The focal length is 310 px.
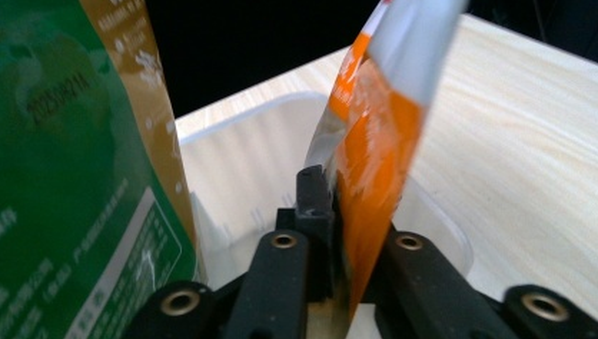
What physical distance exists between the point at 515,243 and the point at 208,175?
196mm

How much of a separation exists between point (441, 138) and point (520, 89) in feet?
0.311

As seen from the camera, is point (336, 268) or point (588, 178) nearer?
point (336, 268)

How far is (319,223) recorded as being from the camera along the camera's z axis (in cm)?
7.7

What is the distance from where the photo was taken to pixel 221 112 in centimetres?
35.8

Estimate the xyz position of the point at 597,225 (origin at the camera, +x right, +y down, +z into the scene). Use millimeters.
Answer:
(182, 34, 190)

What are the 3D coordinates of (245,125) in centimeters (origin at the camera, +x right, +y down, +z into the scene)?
(-3.1, -2.6, 18.2)

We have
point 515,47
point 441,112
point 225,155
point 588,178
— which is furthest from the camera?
point 515,47

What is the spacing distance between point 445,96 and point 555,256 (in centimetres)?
16.7

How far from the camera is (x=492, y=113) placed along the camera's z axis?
10.59 inches

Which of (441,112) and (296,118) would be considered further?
(441,112)

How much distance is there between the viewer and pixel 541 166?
22.5cm

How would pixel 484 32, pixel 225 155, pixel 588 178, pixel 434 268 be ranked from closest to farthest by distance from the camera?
pixel 434 268, pixel 225 155, pixel 588 178, pixel 484 32

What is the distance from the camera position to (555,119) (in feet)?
0.822

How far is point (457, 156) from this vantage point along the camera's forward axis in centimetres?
24.7

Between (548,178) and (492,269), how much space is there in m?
0.086

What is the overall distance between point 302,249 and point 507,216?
19.4 centimetres

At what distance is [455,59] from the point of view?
333mm

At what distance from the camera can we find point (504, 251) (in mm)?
191

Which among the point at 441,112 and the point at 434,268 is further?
the point at 441,112

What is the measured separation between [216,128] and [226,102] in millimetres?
206

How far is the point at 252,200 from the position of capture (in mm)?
222

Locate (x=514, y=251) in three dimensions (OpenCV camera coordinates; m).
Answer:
(0.132, 0.050, 0.190)
